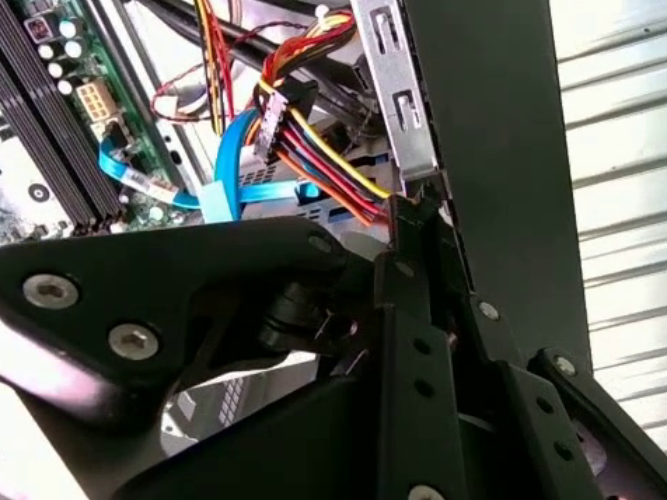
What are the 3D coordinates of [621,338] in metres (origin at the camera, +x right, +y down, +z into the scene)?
(0.218, 0.067, 0.402)

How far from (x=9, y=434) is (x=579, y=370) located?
0.104m

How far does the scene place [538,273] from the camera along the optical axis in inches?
7.02

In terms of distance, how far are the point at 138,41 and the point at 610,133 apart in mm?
278

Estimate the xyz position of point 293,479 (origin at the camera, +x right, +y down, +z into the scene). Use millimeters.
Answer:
(-5, 29, 68)

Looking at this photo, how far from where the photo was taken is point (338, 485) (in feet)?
0.231

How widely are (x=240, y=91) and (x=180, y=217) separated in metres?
0.099

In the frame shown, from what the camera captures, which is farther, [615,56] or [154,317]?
[615,56]

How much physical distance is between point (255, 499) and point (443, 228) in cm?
9.8

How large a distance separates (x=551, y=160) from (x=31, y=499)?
0.147 m

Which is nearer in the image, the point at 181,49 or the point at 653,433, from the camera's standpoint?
the point at 181,49

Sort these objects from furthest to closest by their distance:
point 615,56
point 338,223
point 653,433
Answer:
point 653,433 → point 615,56 → point 338,223

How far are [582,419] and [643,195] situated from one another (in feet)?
0.969

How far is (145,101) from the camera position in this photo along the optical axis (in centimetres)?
32.6

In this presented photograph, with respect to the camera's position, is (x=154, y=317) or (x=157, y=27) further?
(x=157, y=27)

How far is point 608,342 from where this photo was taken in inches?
15.92

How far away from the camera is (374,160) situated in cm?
27.6

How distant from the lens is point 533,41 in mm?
144

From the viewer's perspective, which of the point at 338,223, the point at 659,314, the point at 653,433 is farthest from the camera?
the point at 653,433

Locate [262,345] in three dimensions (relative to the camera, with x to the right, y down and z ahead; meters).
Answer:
(-0.014, 0.019, 0.113)

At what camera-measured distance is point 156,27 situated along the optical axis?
30.9 cm

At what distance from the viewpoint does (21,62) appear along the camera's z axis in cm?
30.7

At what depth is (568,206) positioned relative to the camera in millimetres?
166
